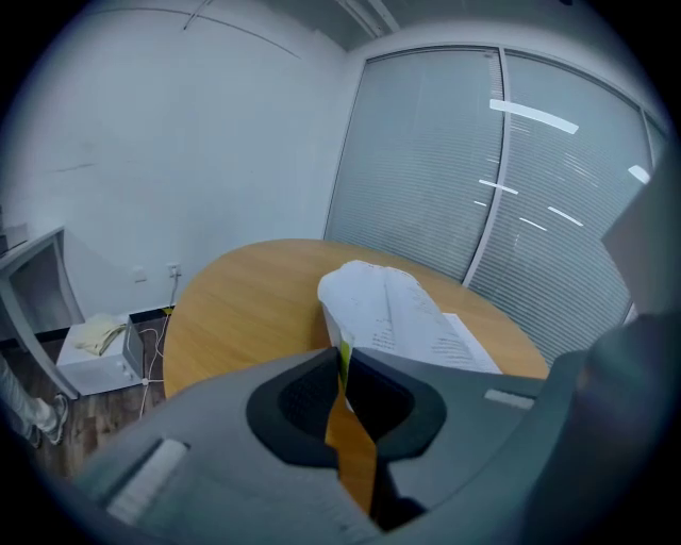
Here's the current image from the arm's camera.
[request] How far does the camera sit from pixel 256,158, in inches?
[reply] Around 36.4 inches.
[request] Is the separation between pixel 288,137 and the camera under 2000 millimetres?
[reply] Yep
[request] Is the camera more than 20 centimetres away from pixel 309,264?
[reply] Yep
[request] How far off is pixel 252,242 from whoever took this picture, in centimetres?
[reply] The camera is 115.5 centimetres from pixel 252,242.
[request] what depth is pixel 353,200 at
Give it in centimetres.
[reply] Approximately 113.9 centimetres.
